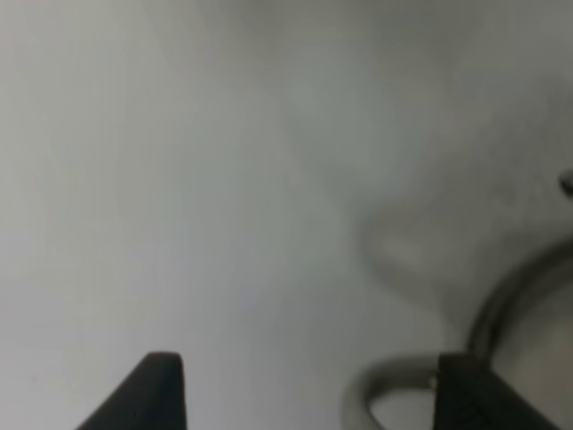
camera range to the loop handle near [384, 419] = 23.1 centimetres
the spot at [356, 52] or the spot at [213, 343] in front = the spot at [356, 52]
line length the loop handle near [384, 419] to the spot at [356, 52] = 11.6 centimetres
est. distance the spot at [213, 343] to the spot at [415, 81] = 11.1 centimetres
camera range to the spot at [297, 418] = 24.5 centimetres
